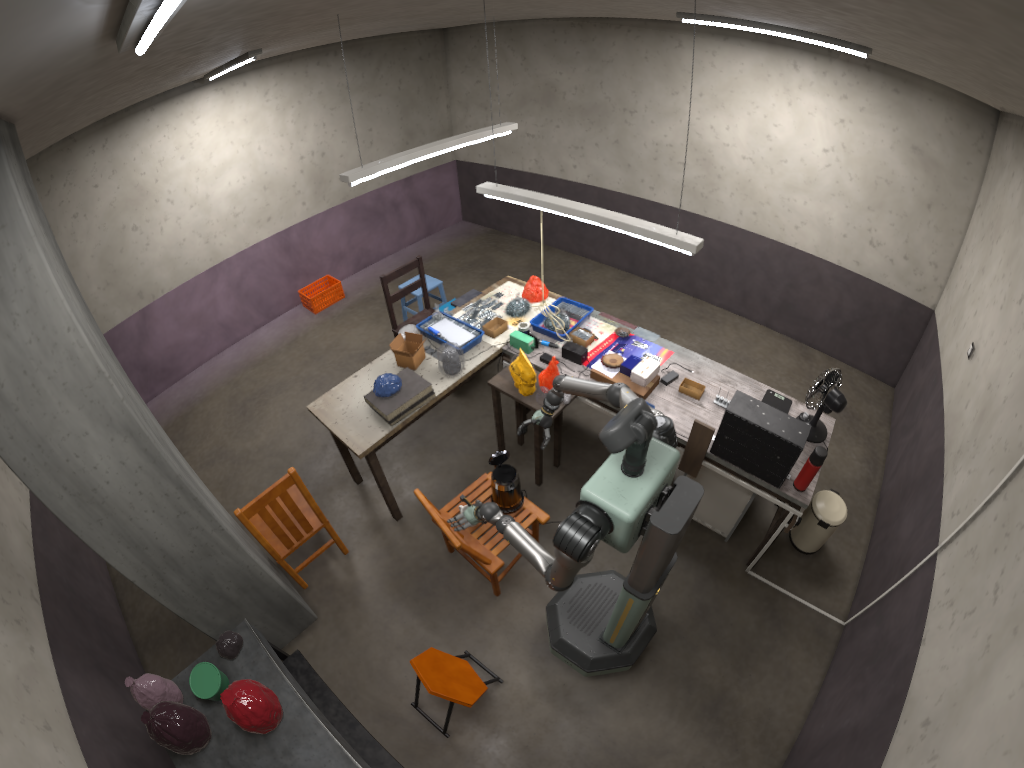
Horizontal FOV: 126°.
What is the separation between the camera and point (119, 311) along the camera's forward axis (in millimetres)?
3174

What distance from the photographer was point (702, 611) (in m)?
2.202

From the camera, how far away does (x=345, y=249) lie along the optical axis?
4984mm

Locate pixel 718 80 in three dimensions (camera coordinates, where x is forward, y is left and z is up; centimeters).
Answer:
(304.4, -173.3, 254.7)

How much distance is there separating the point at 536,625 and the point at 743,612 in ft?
3.835

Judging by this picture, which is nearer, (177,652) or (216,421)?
(177,652)

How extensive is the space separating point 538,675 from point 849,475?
2576 millimetres

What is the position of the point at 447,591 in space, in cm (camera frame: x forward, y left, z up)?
(240.8, 36.2, -116.4)

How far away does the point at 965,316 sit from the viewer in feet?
6.498

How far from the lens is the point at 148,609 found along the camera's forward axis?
2179 millimetres

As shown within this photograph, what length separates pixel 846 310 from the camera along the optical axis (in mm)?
3377

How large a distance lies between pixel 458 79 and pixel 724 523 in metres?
5.429

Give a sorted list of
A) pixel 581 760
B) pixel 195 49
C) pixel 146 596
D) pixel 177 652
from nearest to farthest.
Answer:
1. pixel 195 49
2. pixel 581 760
3. pixel 177 652
4. pixel 146 596

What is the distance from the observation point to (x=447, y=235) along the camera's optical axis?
19.219 ft

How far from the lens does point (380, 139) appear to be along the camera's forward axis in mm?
4640

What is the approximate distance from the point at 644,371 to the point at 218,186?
406.1cm

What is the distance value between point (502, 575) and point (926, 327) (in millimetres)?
3958

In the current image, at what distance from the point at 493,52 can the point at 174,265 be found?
4.012m

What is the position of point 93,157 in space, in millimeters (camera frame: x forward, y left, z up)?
(2402, 3485, 1886)

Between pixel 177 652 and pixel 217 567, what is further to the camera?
pixel 177 652

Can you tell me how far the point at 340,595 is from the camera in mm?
2382

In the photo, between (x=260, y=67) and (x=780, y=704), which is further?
(x=260, y=67)

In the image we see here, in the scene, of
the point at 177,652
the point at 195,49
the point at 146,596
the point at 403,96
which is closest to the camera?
the point at 195,49
